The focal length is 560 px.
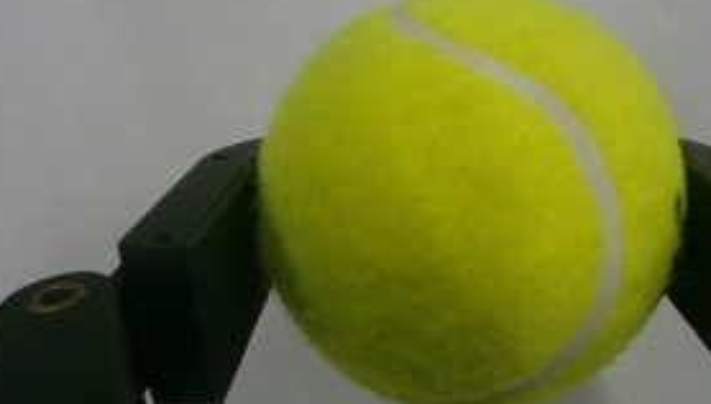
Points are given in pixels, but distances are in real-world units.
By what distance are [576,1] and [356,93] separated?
0.404 feet

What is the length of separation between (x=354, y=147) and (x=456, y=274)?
21mm

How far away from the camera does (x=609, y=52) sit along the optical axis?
0.075 m

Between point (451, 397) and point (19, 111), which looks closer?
point (451, 397)

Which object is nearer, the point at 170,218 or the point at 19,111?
the point at 170,218

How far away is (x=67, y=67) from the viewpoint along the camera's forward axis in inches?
7.49

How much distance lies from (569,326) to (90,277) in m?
0.062

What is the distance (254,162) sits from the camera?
0.315ft

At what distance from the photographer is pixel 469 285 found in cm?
6.9

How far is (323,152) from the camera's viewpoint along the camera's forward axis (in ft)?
0.248

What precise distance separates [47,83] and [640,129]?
18.3cm

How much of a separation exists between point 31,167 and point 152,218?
0.420ft

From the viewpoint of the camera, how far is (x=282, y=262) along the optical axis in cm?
8.4

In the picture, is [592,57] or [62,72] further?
[62,72]

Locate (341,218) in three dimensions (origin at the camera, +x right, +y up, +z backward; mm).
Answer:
(-2, -2, -74)

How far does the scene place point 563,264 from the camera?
0.068 m

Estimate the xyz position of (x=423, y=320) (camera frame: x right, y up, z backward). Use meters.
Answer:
(0.009, -0.015, -0.072)

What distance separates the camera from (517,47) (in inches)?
2.81

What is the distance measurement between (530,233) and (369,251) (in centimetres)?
2.1

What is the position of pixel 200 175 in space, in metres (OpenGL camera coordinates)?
(-0.024, 0.004, -0.091)

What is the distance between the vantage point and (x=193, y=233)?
0.074 meters
